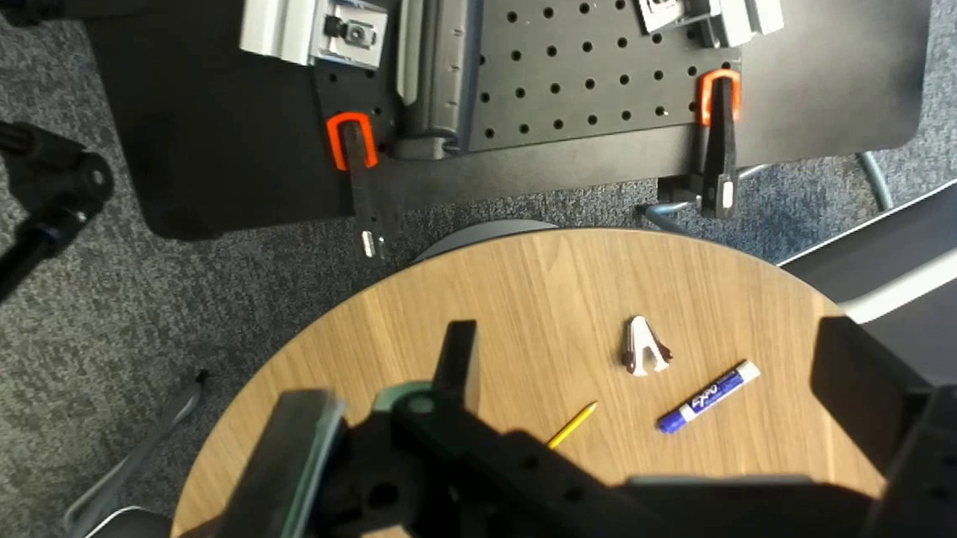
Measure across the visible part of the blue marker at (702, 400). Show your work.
Actual size ≈ 12.8 cm
Edges: (660, 429), (755, 365)
Size in pixels = sqrt((755 - 660)^2 + (429 - 365)^2) = 115 px
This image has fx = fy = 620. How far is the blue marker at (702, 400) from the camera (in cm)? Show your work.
Depth = focal length * actual size / size in pixels = 620 * 12.8 / 115 = 69.0 cm
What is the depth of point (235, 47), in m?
0.418
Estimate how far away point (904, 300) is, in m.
0.756
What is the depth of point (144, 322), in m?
1.316
